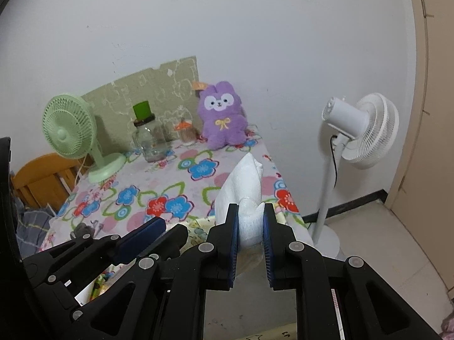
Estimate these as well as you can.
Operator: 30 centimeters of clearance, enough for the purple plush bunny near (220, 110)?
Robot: yes
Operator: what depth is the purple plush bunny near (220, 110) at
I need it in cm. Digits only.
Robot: 54.9
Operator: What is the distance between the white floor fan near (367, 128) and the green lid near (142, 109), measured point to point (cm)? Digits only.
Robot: 70.8
